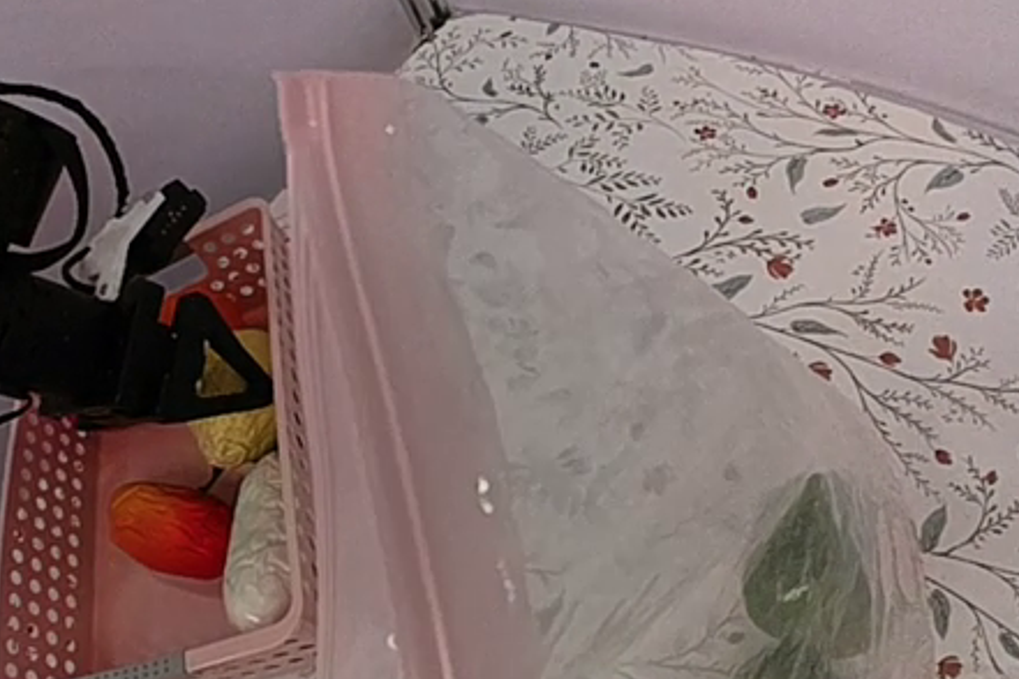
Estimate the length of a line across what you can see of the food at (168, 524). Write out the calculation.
Actual size ≈ 5.0 cm
Edges: (161, 571), (175, 487)
Size in the image = √((175 − 161)² + (571 − 487)²) = 85 px
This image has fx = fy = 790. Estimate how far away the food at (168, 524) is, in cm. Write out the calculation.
Depth = focal length × actual size ÷ size in the image = 790 × 5.0 ÷ 85 = 46.5 cm
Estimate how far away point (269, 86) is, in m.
0.634
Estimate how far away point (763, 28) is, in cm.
48.7
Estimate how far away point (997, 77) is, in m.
0.377
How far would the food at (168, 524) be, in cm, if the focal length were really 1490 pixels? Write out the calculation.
Depth = focal length × actual size ÷ size in the image = 1490 × 5.0 ÷ 85 = 87.6 cm
